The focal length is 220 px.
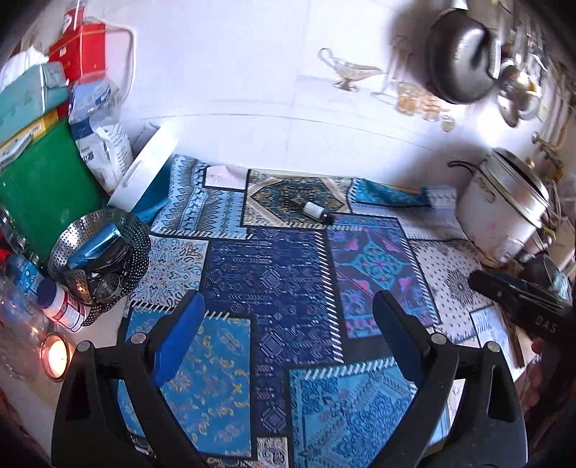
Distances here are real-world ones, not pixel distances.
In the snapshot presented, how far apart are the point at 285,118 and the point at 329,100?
0.091m

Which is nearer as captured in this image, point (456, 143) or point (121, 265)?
point (121, 265)

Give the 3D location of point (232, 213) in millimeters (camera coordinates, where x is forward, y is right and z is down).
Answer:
(415, -106, -37)

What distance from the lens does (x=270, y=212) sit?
0.433 metres

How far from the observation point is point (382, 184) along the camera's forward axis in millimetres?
493

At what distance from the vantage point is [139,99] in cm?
30.0

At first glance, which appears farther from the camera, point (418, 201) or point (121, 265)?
point (418, 201)

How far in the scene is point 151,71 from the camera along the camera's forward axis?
267 mm

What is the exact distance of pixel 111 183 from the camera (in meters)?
0.258

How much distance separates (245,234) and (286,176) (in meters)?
0.157

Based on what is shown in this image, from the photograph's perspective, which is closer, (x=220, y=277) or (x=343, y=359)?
(x=343, y=359)

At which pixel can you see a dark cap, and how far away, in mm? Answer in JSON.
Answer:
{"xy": [327, 218], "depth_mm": 425}

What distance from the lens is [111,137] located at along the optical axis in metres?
0.236

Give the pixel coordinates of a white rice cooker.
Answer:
[504, 216]

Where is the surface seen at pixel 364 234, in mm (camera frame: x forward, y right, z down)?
(430, 154, 3)

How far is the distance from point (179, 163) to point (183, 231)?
0.137 metres

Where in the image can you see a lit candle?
[56,356]

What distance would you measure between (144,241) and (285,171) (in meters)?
0.307

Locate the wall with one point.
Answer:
(384, 36)

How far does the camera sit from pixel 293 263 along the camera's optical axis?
358 millimetres

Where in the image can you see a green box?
[43,191]

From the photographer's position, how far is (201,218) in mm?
395

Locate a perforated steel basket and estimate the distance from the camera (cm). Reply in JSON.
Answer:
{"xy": [101, 259], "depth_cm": 23.6}
